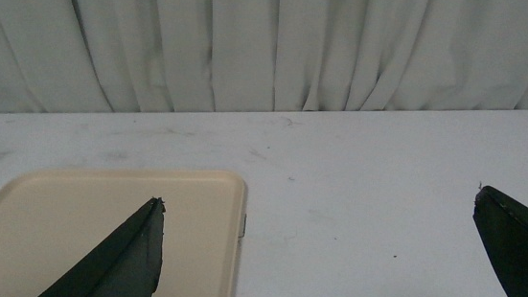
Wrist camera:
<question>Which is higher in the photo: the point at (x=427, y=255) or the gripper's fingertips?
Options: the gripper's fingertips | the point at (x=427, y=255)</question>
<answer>the gripper's fingertips</answer>
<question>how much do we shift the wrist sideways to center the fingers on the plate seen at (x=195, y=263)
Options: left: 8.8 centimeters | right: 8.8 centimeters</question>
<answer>left: 8.8 centimeters</answer>
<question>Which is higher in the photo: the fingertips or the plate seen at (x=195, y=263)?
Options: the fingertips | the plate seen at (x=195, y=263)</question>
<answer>the fingertips</answer>
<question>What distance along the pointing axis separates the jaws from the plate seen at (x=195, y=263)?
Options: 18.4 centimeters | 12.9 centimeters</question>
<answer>18.4 centimeters</answer>
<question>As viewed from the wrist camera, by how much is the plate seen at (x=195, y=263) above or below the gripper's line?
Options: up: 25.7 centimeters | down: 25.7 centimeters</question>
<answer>down: 25.7 centimeters</answer>
